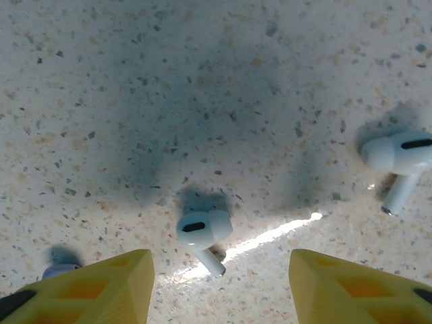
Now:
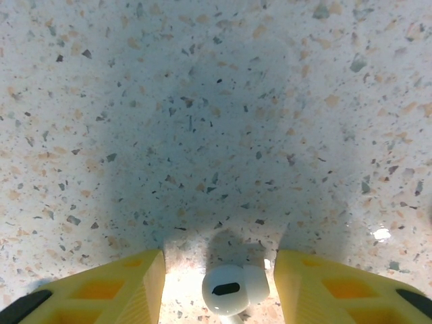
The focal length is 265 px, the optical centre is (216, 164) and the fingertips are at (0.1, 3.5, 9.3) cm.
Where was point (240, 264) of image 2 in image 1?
[206, 210]
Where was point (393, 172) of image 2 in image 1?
[318, 115]
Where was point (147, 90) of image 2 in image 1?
[110, 76]
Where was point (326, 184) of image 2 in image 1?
[265, 133]
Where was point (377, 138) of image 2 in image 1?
[299, 88]
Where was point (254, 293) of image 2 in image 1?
[219, 230]
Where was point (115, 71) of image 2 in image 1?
[83, 64]
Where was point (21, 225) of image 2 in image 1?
[31, 201]
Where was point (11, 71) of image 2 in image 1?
[4, 76]
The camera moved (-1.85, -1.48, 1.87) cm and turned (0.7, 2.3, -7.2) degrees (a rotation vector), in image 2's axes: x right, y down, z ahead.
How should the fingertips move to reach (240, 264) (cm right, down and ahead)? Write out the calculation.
Match in image 1: (206, 210)
Lens distortion: small
Corrected for the turn = (206, 210) rotated by (-0.7, -2.3, 7.2) degrees = (189, 211)
Disparity in y = 211 - 264 = -53 px
Pixels from centre = 211 - 164 = 47 px
Depth = (focal length * move down - pixels from centre * move ahead) / disparity = (265 * (-1.48) - 47 * 1.87) / (-53) = (-392.2 - 87.89) / (-53) = -480.09 / (-53) = 9.1 cm
Right of the camera = (x - centre x) * depth / focal length = (240 - 216) * 9.1 / 265 = 0.8 cm
Down from the camera = (y - centre y) * depth / focal length = (264 - 164) * 9.1 / 265 = 3.4 cm
From the fingertips = (right, down, depth) - fingertips = (0.8, 3.4, 9.1) - (0.1, 3.5, 9.3) = (0.7, -0.1, -0.2) cm
If I closed now, would that point be between the fingertips? yes
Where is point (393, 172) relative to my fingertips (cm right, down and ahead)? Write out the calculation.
Match in image 1: (318, 115)
Lens distortion: small
Corrected for the turn = (318, 115) rotated by (-0.7, -2.3, 7.2) degrees = (311, 131)
Disparity in x = 311 - 393 = -82 px
Pixels from centre = 311 - 216 = 95 px
Depth = (focal length * move right - pixels from centre * move ahead) / disparity = (265 * (-1.85) - 95 * 1.87) / (-82) = (-490.25 - 177.65) / (-82) = -667.9 / (-82) = 8.1 cm
Right of the camera = (x - centre x) * depth / focal length = (393 - 216) * 8.1 / 265 = 5.4 cm
Down from the camera = (y - centre y) * depth / focal length = (172 - 164) * 8.1 / 265 = 0.2 cm
From the fingertips = (right, down, depth) - fingertips = (5.4, 0.2, 8.1) - (0.1, 3.5, 9.3) = (5.3, -3.3, -1.2) cm
If I closed now, would that point be between the fingertips? no
